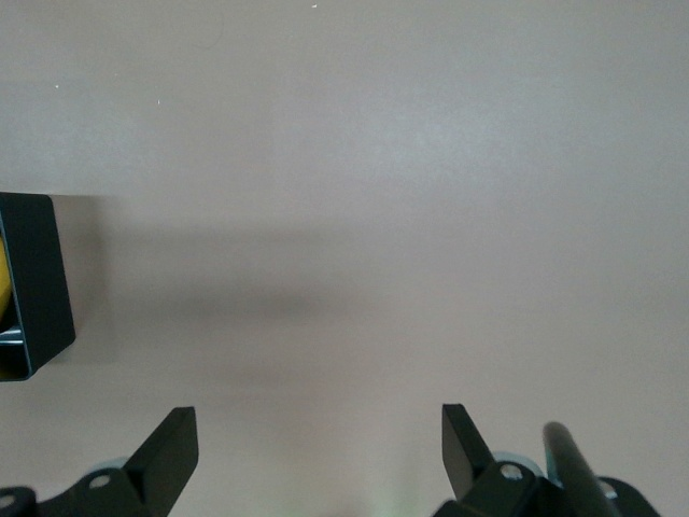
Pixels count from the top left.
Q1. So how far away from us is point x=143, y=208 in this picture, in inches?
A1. The range from the camera to point x=143, y=208 is 23.2 inches.

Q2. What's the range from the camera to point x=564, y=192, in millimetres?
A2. The distance from the camera to point x=564, y=192 is 571 millimetres.

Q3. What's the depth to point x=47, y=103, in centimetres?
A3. Point x=47, y=103 sits 56.3 centimetres from the camera.

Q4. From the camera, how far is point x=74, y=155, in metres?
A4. Point x=74, y=155 lies at roughly 0.576 metres from the camera.

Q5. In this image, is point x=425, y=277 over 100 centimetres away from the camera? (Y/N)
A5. N

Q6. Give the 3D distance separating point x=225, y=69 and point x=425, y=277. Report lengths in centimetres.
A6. Going straight from point x=225, y=69 to point x=425, y=277 covers 39.4 centimetres.

